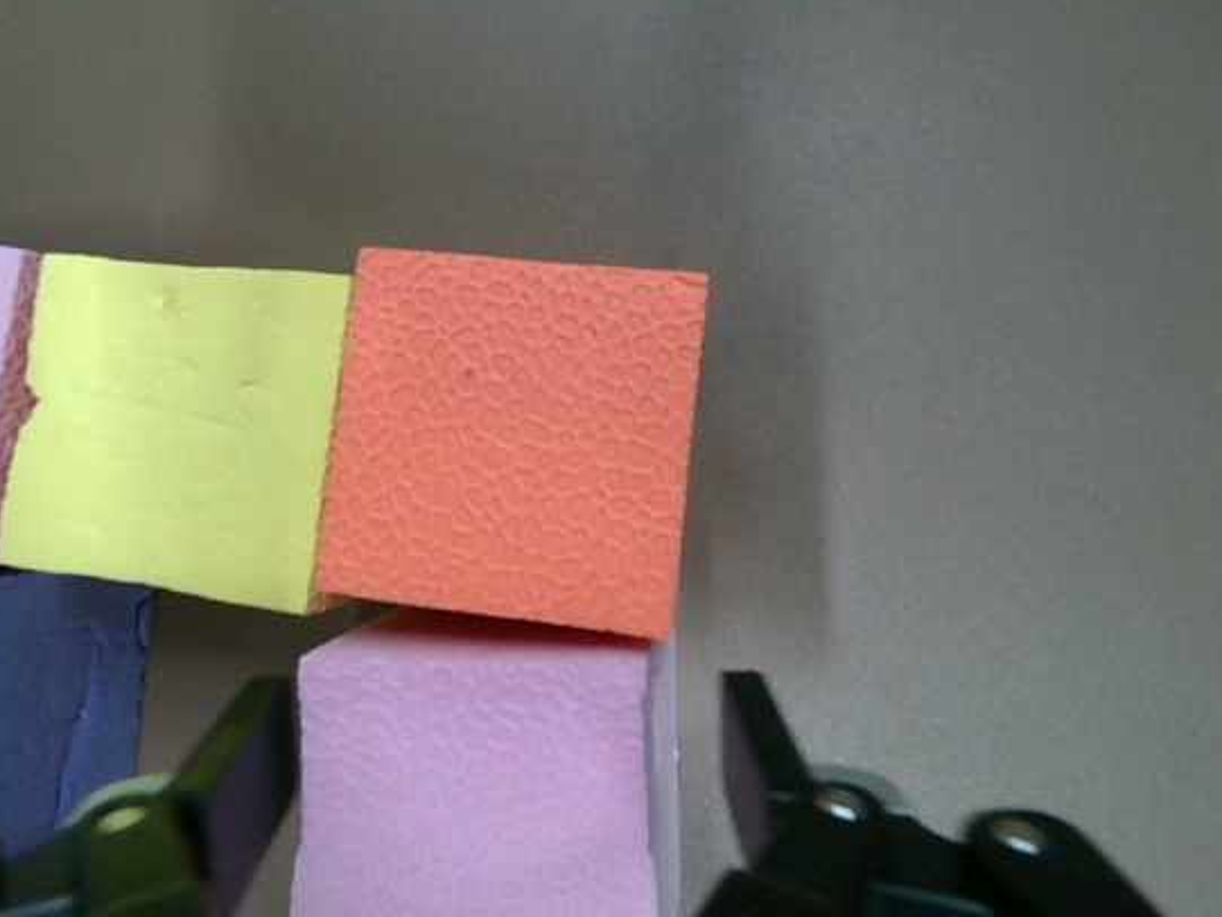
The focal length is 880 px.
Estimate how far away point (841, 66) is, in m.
0.203
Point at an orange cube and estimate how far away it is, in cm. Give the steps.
Position in the image: (511, 439)
Edges: (335, 419), (690, 458)
Size in the image = √((690 − 335)² + (458 − 419)²) = 357 px
Physical size ≈ 6.0 cm
Depth = focal length × physical size ÷ size in the image = 880 × 6.0 ÷ 357 = 14.8 cm
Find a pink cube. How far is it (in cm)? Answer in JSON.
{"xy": [482, 769], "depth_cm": 12.9}
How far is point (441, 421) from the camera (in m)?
0.146
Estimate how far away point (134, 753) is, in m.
0.208
